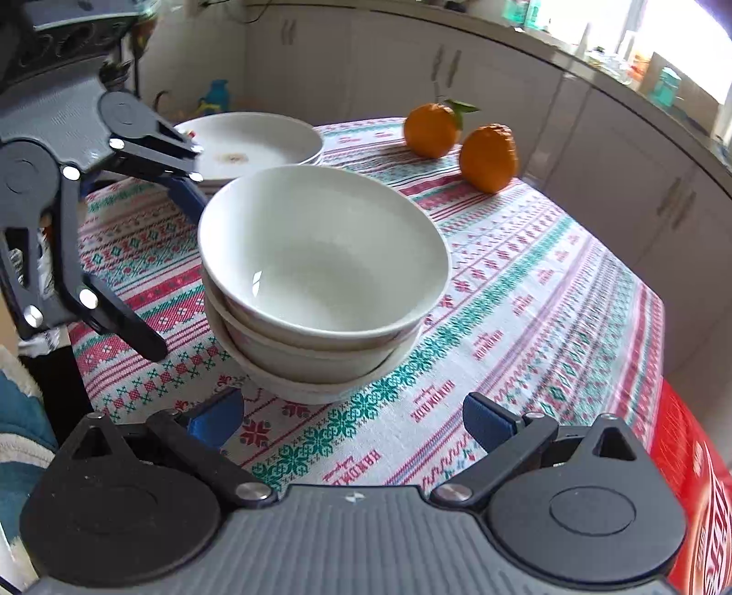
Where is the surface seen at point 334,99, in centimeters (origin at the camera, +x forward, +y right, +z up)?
(124.4, -8.9, 91.6)

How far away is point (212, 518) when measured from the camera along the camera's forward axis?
0.04 m

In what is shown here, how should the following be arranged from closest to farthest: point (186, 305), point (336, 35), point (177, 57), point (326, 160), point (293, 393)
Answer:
1. point (293, 393)
2. point (186, 305)
3. point (326, 160)
4. point (336, 35)
5. point (177, 57)

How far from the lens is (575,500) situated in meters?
0.04

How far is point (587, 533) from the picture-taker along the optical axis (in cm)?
3.6

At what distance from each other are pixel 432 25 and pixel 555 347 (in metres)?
1.12

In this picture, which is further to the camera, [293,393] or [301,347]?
[293,393]

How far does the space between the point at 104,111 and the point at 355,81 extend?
130.0 cm

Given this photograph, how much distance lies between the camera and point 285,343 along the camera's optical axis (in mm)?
115

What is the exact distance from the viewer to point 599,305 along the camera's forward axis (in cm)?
31.2

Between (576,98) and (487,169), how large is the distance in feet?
2.25

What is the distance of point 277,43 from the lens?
4.064 feet

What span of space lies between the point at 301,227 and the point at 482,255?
0.672 feet

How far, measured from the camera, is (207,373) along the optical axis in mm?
184

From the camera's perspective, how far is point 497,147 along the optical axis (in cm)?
35.5

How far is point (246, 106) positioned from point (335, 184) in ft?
6.18

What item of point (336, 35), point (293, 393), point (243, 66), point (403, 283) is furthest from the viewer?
point (243, 66)

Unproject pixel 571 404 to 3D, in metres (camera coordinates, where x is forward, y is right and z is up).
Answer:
(0.215, 0.165, -0.069)

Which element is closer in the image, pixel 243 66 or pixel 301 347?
pixel 301 347

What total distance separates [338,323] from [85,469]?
0.433ft

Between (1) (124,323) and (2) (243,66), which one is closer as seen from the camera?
(1) (124,323)

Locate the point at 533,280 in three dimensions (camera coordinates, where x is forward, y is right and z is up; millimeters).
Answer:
(308, 179, 34)

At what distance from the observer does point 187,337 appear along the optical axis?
196mm
